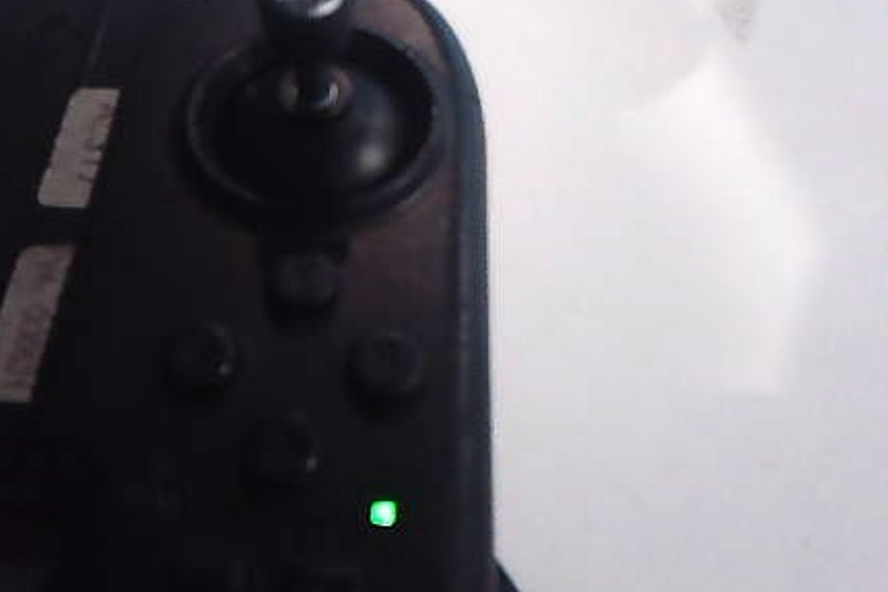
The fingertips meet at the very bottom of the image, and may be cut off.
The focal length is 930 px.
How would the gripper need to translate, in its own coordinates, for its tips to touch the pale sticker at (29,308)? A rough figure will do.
left: 3 cm / up: 2 cm / forward: 2 cm
